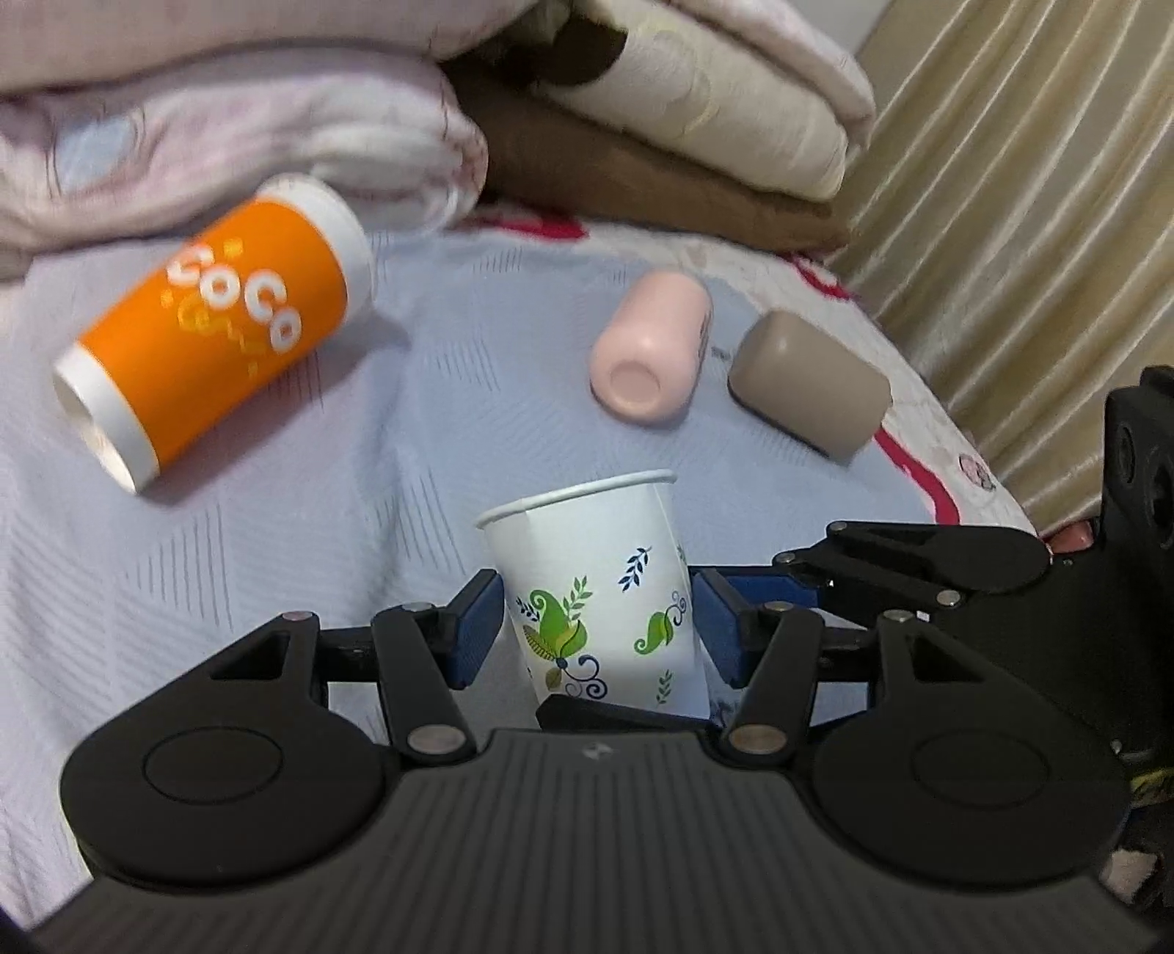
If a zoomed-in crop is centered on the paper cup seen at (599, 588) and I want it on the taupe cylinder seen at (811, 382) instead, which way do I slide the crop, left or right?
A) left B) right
B
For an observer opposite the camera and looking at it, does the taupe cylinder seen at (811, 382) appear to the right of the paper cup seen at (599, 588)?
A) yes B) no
B
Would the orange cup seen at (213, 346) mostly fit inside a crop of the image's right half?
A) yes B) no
B
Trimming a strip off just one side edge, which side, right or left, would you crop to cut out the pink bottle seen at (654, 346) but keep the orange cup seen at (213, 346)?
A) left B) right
B
